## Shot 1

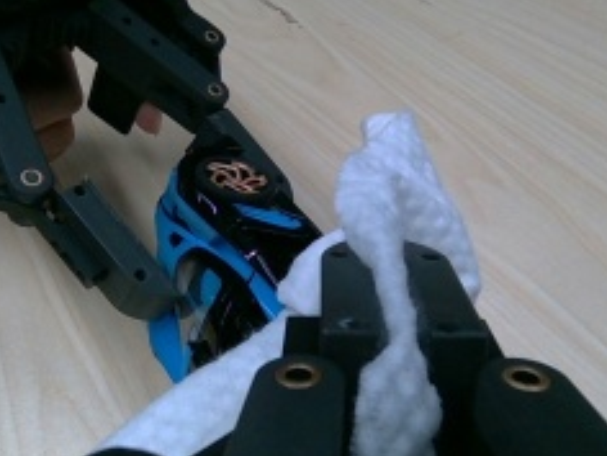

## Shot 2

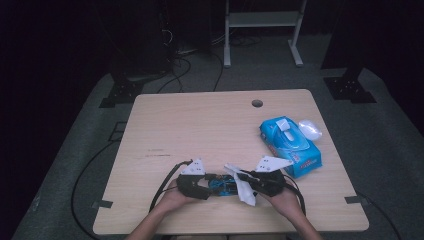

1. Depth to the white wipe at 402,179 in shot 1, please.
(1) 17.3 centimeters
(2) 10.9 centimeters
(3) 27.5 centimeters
2
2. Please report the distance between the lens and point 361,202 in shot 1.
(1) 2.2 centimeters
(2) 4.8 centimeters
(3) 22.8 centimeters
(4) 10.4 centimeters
4
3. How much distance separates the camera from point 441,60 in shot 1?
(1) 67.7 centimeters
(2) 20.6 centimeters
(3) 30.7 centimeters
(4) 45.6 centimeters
3
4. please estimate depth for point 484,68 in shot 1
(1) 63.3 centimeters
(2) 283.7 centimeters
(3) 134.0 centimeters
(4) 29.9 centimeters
4
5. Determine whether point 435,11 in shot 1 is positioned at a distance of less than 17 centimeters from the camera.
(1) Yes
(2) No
2
